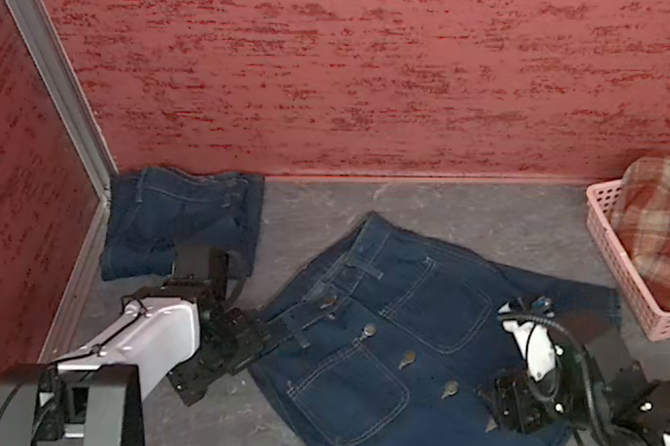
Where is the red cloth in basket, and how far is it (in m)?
(669, 230), 1.070 m
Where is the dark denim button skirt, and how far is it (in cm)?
(143, 200), 113.5 cm
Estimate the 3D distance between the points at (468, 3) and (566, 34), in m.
0.154
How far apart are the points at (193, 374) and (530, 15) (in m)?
0.664
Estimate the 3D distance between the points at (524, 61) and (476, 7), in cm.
12.0
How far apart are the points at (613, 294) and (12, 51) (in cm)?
91.5
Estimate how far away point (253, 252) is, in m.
1.136
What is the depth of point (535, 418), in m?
0.789
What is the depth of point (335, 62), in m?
1.086
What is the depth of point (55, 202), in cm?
111.3
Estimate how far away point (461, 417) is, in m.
0.952
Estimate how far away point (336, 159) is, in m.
1.245
